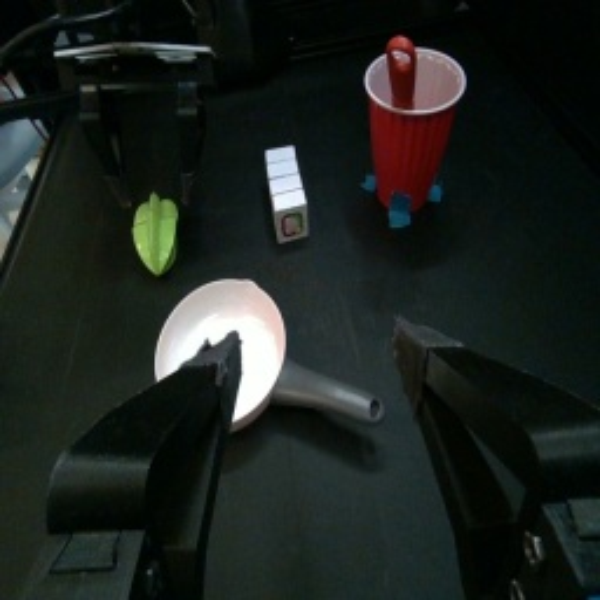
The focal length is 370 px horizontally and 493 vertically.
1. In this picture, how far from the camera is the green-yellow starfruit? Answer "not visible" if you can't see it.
411 mm
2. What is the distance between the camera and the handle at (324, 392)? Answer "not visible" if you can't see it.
300 mm
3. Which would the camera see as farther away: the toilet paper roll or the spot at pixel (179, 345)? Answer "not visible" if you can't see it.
not visible
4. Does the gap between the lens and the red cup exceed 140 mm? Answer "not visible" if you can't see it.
yes
